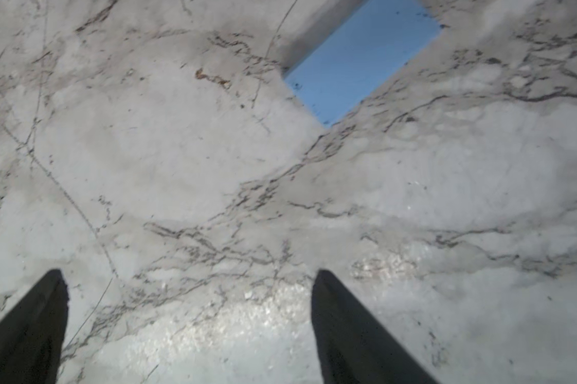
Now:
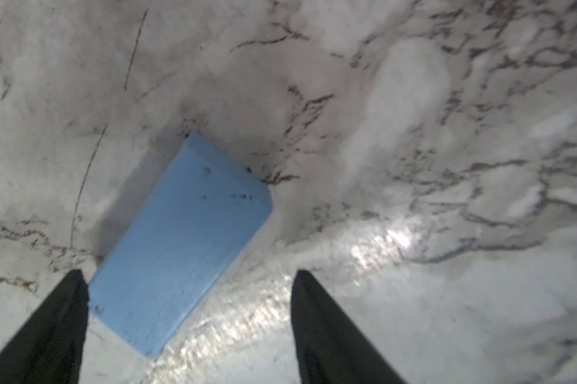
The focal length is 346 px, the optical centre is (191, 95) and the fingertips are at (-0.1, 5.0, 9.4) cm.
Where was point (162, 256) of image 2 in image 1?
[355, 53]
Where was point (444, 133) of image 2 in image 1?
[559, 9]
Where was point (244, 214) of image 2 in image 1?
[421, 29]
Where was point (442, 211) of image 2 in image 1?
[546, 64]
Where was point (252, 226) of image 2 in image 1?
[424, 39]
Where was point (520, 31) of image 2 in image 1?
out of view
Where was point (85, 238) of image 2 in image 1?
[278, 52]
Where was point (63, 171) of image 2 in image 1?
[276, 0]
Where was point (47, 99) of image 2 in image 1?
out of view
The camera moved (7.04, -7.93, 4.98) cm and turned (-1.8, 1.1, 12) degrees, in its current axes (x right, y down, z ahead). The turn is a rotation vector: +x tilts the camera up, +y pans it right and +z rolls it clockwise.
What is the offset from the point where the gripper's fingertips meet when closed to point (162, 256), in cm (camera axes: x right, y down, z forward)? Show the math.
Same point in image 1: (355, 53)
Lens distortion: small
With the camera's turn undone = (355, 53) rotated by (1.8, -1.1, -12) degrees = (335, 10)
Parallax in y = 10 - 256 = -246 px
Pixels from centre = 10 - 95 = -85 px
Depth = (focal length · move down - pixels from centre · move ahead) / parallax = (346 · (-7.93) - (-85) · 4.98) / (-246) = (-2743.78 - (-423.3)) / (-246) = -2320.48 / (-246) = 9.4 cm
Right of the camera ≈ -0.8 cm
Down from the camera ≈ 4.1 cm
Offset = (right, down, depth) - fingertips = (-0.8, 4.1, 9.4) - (-0.1, 5.0, 9.4) = (-0.7, -0.9, 0.0) cm
Between the fingers? yes
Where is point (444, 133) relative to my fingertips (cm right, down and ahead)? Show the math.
Same point in image 1: (559, 9)
Lens distortion: small
With the camera's turn undone = (559, 9) rotated by (1.8, -1.1, -12) degrees = (523, -74)
Parallax in y = -74 - 133 = -207 px
Pixels from centre = -74 - 95 = -169 px
Depth = (focal length · move down - pixels from centre · move ahead) / parallax = (346 · (-7.93) - (-169) · 4.98) / (-207) = (-2743.78 - (-841.62)) / (-207) = -1902.16 / (-207) = 9.2 cm
Right of the camera = (x - centre x) · depth / focal length = (444 - 191) · 9.2 / 346 = 6.7 cm
Down from the camera = (y - centre y) · depth / focal length = (133 - 95) · 9.2 / 346 = 1.0 cm
Offset = (right, down, depth) - fingertips = (6.7, 1.0, 9.2) - (-0.1, 5.0, 9.4) = (6.8, -4.0, -0.2) cm
Between the fingers? no
